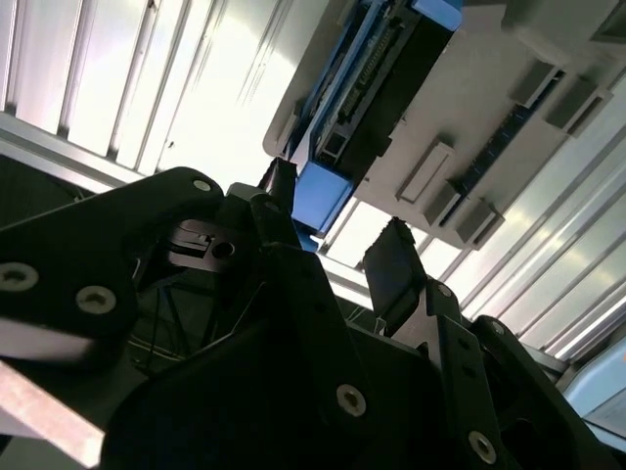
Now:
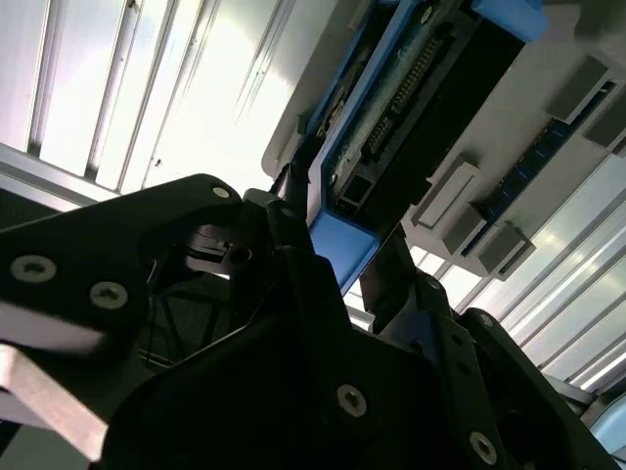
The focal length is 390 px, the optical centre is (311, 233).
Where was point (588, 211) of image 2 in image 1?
[553, 189]
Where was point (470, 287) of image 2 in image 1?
[451, 259]
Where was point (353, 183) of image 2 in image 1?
[332, 138]
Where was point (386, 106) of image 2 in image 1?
[356, 79]
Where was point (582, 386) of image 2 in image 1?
[556, 355]
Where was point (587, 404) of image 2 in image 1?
[561, 373]
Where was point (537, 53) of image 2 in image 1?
[500, 47]
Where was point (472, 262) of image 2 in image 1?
[451, 235]
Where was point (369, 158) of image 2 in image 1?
[343, 119]
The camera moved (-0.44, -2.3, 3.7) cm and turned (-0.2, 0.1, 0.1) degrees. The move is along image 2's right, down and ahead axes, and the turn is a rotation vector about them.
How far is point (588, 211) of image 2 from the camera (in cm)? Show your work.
Same point in image 1: (553, 189)
Lens distortion: small
With the camera's turn undone = (553, 189) rotated by (0.2, -0.1, -0.1) degrees = (552, 187)
Shift in x = 552 - 588 = -36 px
Pixels from centre = 552 - 311 = 241 px
Depth = (focal length * move right - pixels from centre * move ahead) / shift = (390 * (-0.44) - 241 * 3.7) / (-36) = (-171.6 - 891.7) / (-36) = -1063.3 / (-36) = 29.5 cm
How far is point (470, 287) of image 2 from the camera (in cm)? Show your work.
Same point in image 1: (451, 259)
Lens distortion: small
With the camera's turn undone = (451, 259) rotated by (0.2, -0.1, -0.1) degrees = (450, 257)
Shift in y = 257 - 287 = -30 px
Pixels from centre = 257 - 233 = 24 px
Depth = (focal length * move down - pixels from centre * move ahead) / shift = (390 * (-2.3) - 24 * 3.7) / (-30) = (-897 - 88.8) / (-30) = -985.8 / (-30) = 32.9 cm
